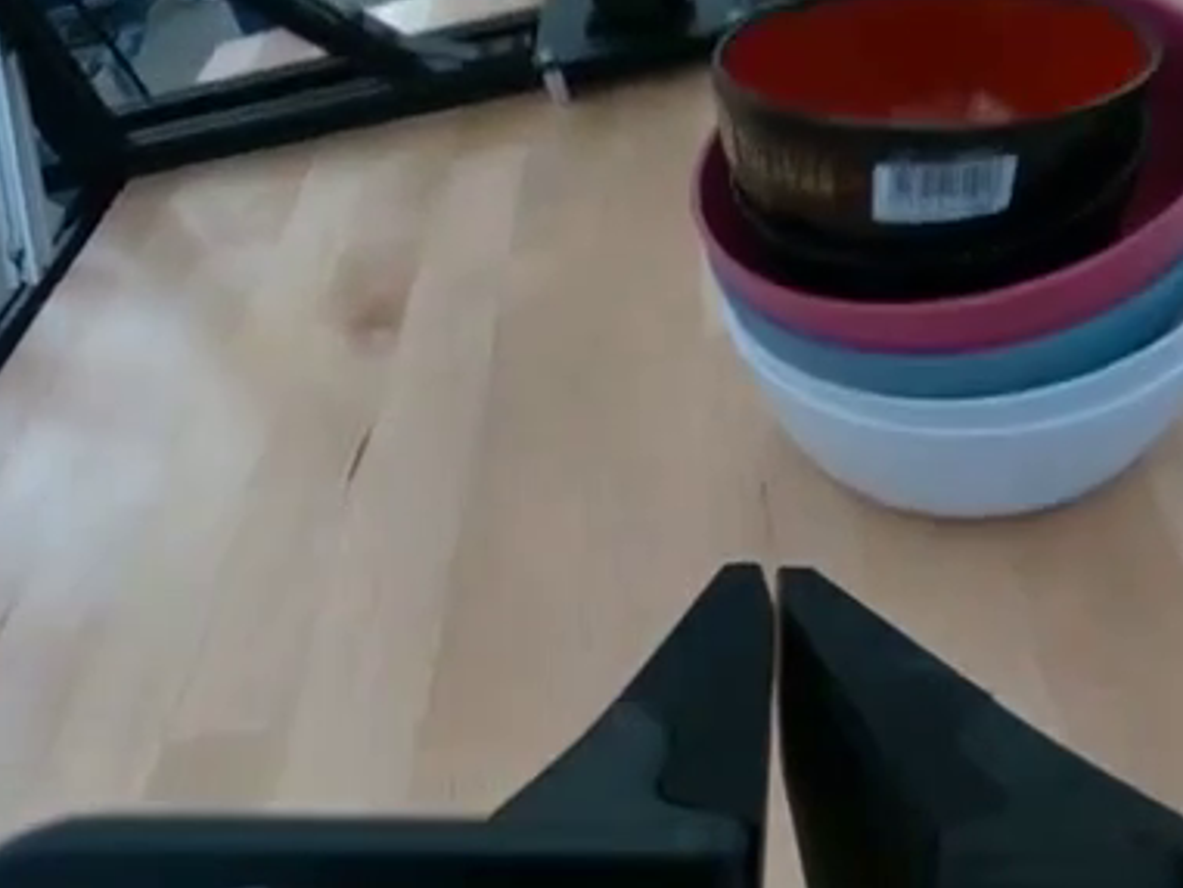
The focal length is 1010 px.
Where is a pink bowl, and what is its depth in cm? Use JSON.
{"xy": [1029, 308], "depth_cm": 24.1}
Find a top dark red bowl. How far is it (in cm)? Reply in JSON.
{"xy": [864, 135], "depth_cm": 23.0}
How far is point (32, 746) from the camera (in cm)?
34.9
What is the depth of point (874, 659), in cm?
8.4
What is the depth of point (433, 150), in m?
0.592
